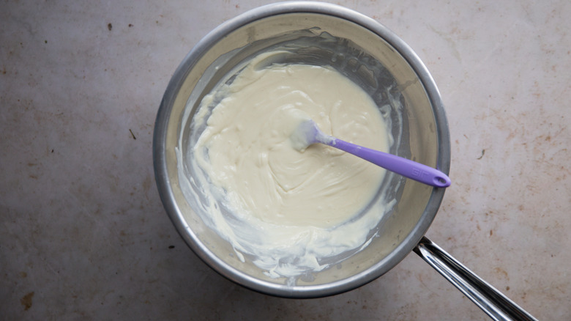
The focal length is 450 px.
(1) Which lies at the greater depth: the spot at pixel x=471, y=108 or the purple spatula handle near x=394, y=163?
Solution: The spot at pixel x=471, y=108.
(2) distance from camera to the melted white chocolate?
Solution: 0.352 metres.
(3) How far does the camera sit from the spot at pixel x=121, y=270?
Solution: 0.360 metres.
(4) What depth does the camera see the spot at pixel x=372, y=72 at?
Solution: 0.346 metres.
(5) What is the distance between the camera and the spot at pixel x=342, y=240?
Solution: 0.344 metres.
